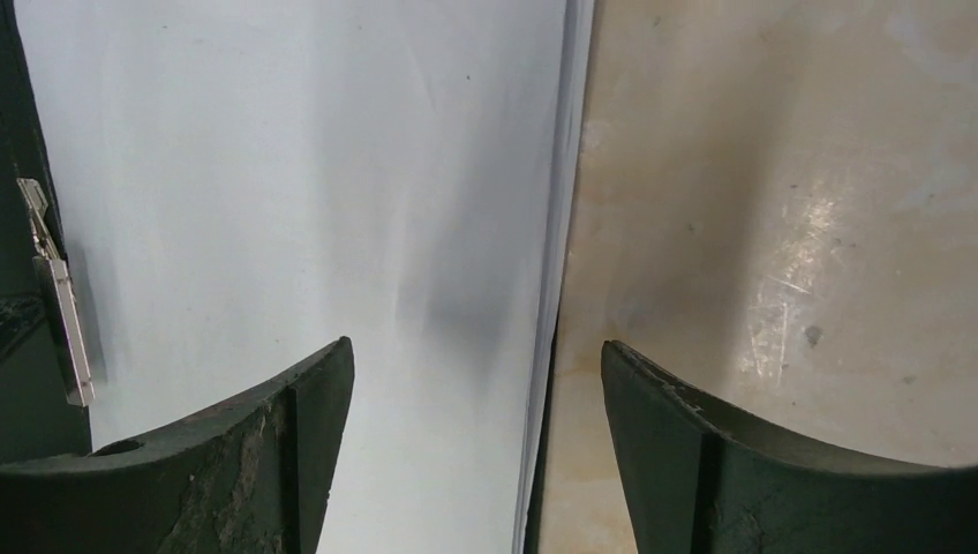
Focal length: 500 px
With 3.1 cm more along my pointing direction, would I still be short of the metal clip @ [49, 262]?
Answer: Yep
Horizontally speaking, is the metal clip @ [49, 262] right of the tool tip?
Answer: Nope
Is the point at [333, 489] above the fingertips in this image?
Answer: Nope
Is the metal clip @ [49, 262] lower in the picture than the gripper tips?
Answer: Nope
